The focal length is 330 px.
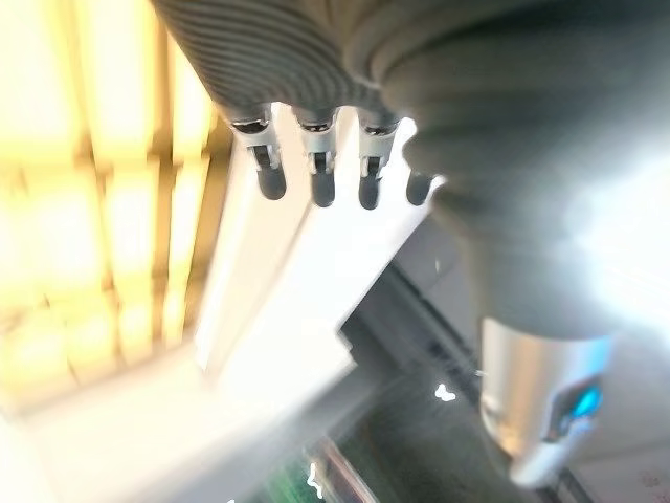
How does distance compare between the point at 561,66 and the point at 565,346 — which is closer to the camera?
the point at 561,66

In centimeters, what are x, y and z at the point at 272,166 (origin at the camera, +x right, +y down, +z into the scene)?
(-3.2, -4.8, 15.2)

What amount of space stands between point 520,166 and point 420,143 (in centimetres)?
1.8

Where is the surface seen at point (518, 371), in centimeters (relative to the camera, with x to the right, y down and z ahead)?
(4.2, 2.4, 7.9)

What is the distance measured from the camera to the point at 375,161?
158mm

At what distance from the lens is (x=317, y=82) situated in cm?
9.0

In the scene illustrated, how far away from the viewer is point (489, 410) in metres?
0.093

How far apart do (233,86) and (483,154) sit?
0.073 meters

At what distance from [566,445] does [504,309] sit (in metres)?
0.047

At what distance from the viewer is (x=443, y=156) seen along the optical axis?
61 mm

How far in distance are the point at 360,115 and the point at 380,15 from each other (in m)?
0.084

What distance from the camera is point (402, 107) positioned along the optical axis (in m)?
0.064

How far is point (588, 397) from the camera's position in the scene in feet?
0.255

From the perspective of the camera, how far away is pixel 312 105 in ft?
0.327

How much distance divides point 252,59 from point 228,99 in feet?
0.064

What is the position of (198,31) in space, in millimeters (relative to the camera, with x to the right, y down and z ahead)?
(-34, -56, 77)

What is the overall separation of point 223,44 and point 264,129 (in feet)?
0.139

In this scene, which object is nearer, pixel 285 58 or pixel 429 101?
pixel 429 101

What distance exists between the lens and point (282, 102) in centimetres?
9.9

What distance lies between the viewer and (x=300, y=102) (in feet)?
0.320
